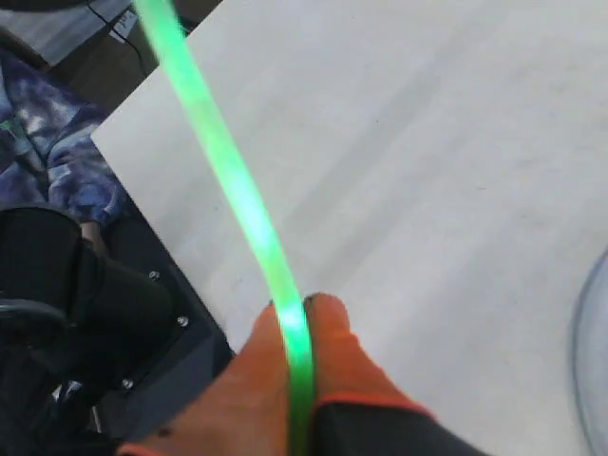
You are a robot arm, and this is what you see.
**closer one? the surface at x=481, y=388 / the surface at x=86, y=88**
surface at x=481, y=388

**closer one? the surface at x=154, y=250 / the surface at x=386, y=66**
surface at x=386, y=66

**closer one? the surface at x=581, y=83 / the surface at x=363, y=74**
surface at x=581, y=83

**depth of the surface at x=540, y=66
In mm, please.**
372

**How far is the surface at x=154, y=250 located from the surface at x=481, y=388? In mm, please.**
408

